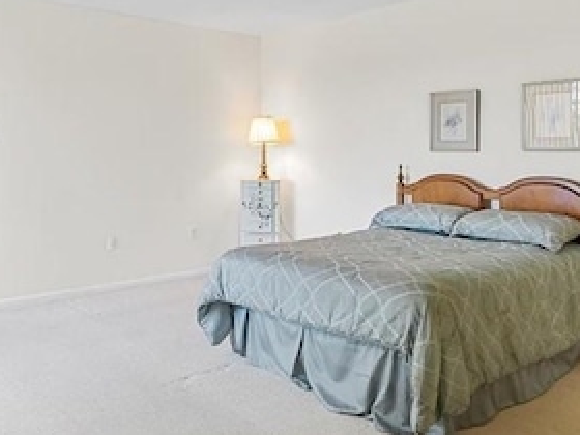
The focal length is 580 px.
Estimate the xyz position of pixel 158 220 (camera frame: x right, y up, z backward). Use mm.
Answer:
(-1228, -20, -5256)

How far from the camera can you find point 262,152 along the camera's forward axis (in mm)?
6007

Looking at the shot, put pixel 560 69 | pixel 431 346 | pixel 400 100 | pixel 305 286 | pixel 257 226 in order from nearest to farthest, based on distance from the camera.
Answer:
pixel 431 346 < pixel 305 286 < pixel 560 69 < pixel 400 100 < pixel 257 226

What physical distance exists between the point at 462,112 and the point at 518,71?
1.54ft

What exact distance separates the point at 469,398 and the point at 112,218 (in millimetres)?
3297

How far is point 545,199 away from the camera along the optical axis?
4119 millimetres

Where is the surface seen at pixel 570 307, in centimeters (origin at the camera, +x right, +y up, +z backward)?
(145, -45, -340)

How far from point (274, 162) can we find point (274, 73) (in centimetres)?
92

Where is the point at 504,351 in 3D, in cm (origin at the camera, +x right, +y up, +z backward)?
(93, -58, -286)

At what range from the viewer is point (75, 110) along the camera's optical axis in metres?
4.54

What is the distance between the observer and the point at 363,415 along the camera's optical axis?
281 centimetres

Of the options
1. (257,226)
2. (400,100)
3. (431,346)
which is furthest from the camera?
(257,226)

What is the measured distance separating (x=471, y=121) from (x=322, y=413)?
2.58 meters

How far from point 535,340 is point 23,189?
3541 millimetres

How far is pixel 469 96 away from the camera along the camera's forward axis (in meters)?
4.46

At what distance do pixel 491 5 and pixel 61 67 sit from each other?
330cm

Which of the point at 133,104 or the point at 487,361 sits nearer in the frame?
the point at 487,361

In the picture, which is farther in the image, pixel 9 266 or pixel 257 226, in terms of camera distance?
pixel 257 226

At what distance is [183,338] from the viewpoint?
3753 mm

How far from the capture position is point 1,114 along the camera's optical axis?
13.4 feet

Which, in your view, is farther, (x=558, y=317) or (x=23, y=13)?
(x=23, y=13)

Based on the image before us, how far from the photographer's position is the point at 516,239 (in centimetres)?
371

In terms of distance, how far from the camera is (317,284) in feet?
9.49
